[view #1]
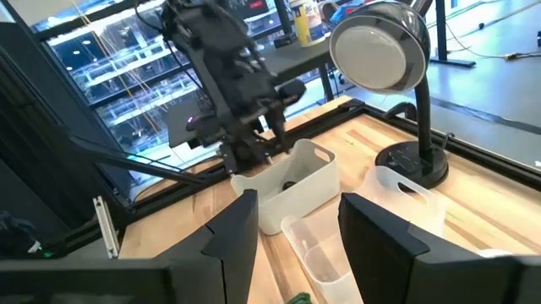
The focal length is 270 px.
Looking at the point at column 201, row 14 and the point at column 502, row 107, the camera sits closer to the point at column 201, row 14.
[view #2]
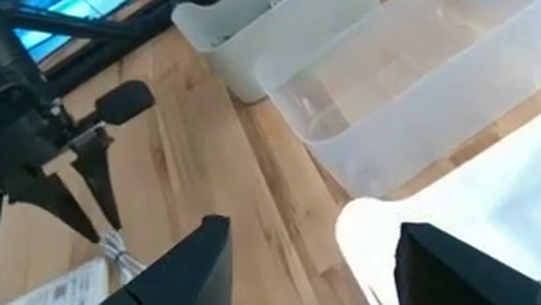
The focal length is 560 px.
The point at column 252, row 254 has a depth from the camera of 43.9 centimeters.
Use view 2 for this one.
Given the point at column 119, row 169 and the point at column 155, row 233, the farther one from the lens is the point at column 119, row 169.
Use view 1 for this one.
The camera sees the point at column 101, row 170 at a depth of 69.3 centimeters.
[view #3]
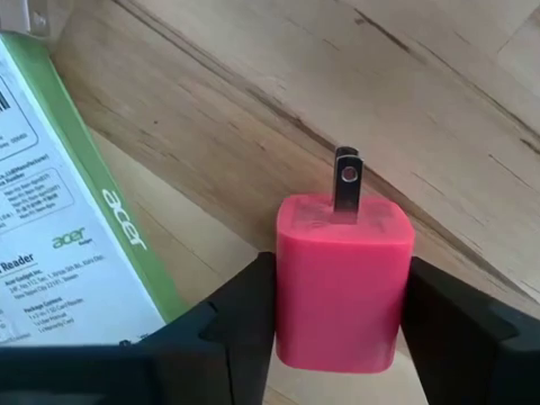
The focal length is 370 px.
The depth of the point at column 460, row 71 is 9.0 centimeters.
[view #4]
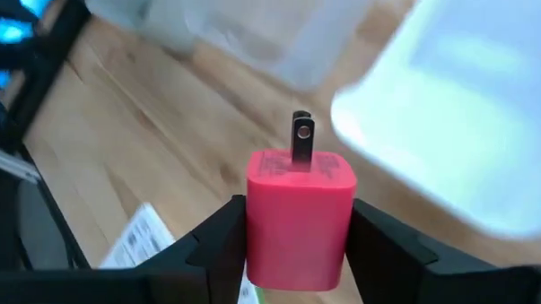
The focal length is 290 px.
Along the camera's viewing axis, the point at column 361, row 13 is 28.9 centimeters out.
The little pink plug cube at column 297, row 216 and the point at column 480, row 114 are 21.9 centimeters apart.
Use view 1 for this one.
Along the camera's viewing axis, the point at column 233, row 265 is 6.8 centimeters out.
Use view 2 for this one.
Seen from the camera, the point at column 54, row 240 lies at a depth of 58.1 centimeters.
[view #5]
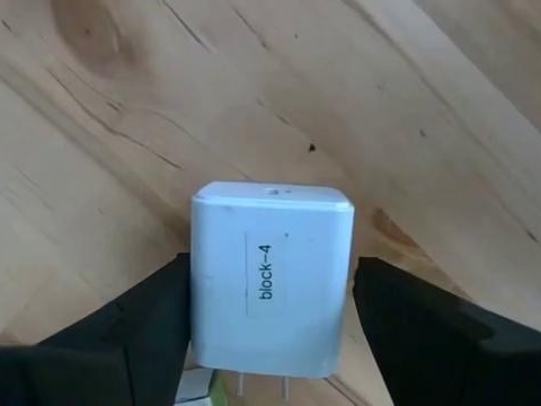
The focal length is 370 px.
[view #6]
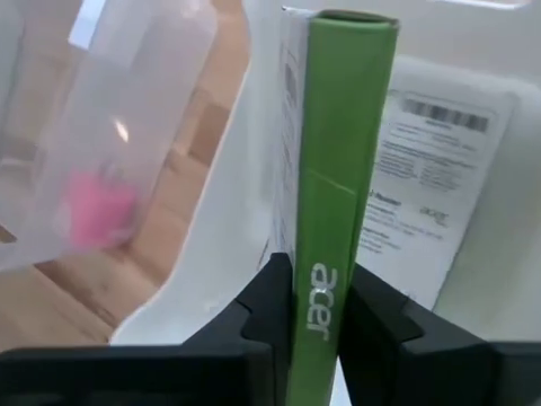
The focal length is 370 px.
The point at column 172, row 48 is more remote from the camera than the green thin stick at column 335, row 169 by 18.5 centimeters.
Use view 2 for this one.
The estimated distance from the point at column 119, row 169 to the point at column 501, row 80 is 39.9 centimeters.
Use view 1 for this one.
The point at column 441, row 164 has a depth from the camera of 48.0 centimeters.
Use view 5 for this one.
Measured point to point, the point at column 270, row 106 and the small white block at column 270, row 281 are 4.8 centimeters apart.
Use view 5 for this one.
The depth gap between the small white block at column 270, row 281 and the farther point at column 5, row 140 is 2.2 centimeters.
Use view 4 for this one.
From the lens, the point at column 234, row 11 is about 37.0 centimeters away.
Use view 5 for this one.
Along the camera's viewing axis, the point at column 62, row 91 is 10.4 centimeters out.
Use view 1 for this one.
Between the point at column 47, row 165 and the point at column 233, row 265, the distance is 274.9 centimeters.
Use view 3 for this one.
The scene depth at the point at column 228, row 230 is 11.7 centimeters.
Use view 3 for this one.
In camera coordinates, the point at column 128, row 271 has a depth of 11.1 centimeters.
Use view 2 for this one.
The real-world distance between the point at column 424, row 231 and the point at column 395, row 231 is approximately 24.0 centimeters.
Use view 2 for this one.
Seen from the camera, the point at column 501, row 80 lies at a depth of 38.7 centimeters.
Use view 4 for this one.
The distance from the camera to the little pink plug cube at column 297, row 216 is 8.1 centimeters.
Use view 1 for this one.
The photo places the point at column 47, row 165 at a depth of 214.2 centimeters.
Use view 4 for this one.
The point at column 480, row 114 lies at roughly 22.6 centimeters from the camera.
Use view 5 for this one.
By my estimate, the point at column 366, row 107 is 10.1 centimeters from the camera.
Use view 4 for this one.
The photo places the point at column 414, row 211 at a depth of 23.6 centimeters.
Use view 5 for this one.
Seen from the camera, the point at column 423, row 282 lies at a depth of 8.6 centimeters.
